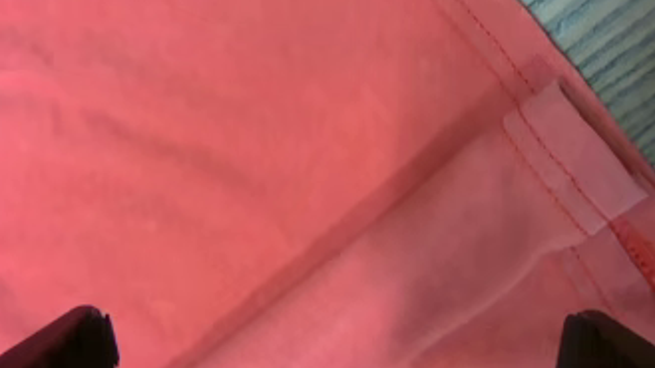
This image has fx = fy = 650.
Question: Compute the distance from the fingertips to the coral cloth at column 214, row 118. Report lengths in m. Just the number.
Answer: 0.136

